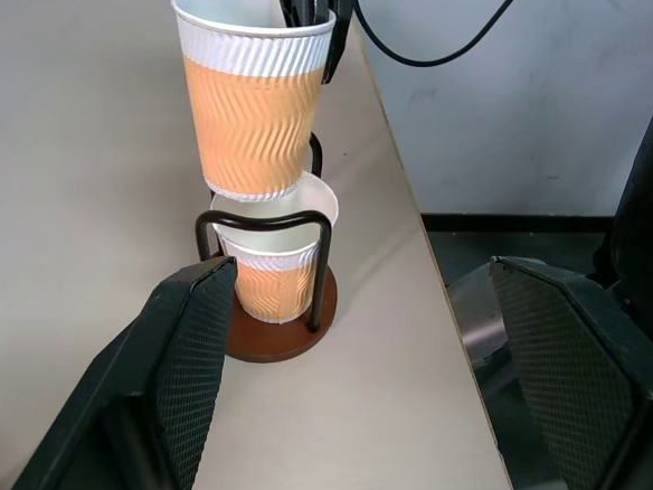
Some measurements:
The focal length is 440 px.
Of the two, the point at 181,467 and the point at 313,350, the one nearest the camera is the point at 181,467.
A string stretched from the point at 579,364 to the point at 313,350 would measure 233 mm.
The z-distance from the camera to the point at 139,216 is 348 mm.
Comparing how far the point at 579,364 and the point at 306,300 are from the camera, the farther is the point at 306,300.
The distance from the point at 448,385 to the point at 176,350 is 256 mm.
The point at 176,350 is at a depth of 67 mm.
